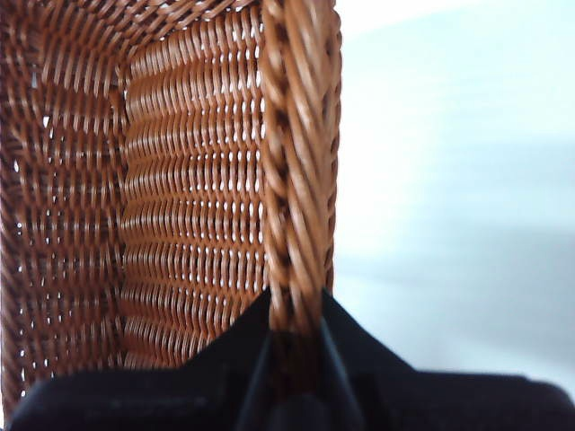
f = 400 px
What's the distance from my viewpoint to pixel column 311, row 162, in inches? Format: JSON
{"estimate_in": 4}
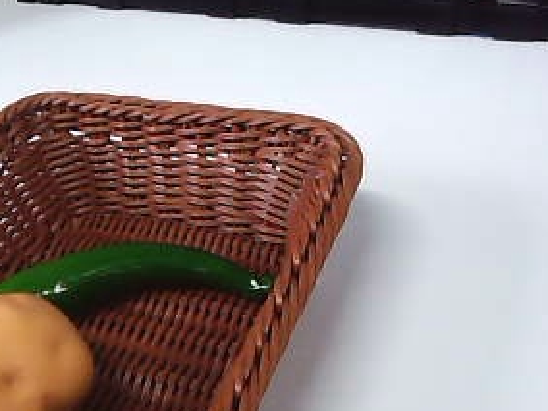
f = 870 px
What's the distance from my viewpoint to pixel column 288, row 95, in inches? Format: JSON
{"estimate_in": 21}
